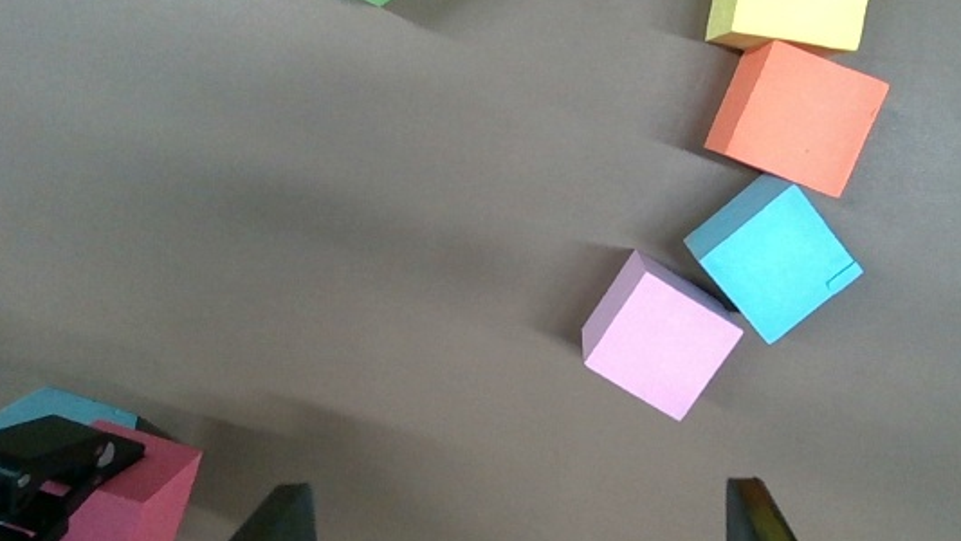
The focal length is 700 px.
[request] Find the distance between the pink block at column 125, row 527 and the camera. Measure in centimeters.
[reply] 34.8 cm
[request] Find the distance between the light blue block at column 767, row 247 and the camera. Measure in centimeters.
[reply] 35.1 cm
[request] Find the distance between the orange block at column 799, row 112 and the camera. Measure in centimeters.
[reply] 33.8 cm
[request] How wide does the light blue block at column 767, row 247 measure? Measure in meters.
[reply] 0.060 m
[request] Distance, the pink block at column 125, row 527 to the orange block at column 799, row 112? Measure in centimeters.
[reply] 39.5 cm
